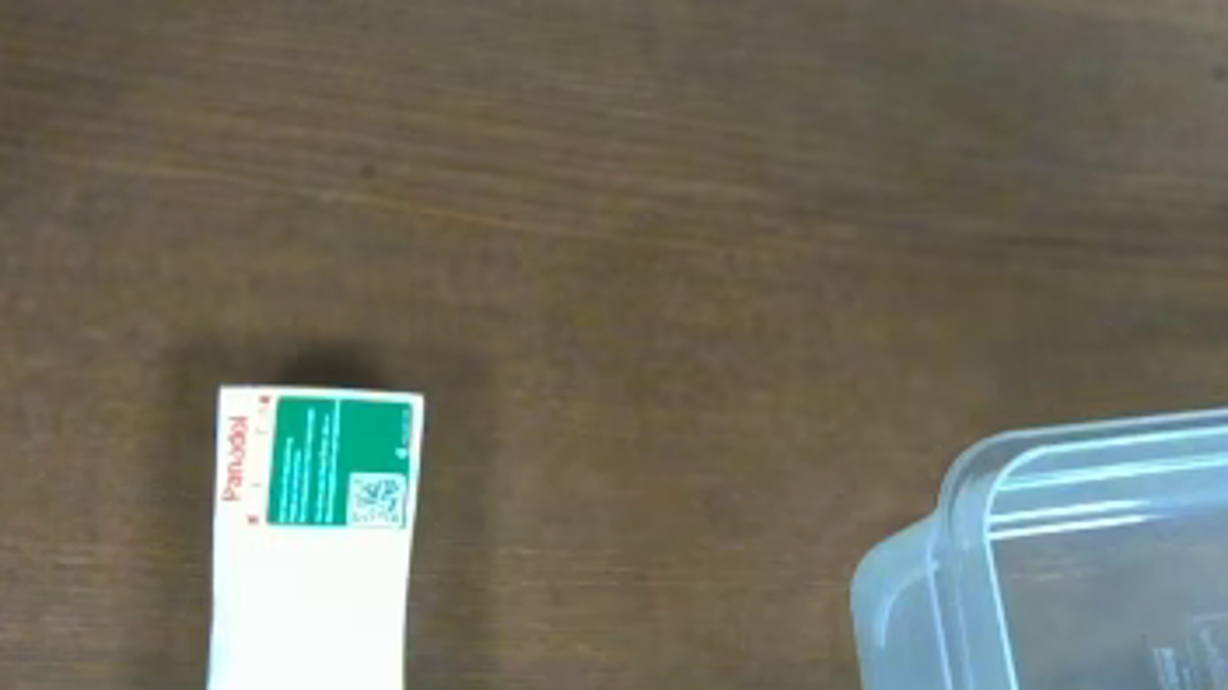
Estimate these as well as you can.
- Planning a pinch grasp on the green label @ (341,464): how wide is it in centimeters?
- 3.3 centimeters
- Need depth of the green label @ (341,464) from the camera. (Unit: centimeters)
- 28.3 centimeters
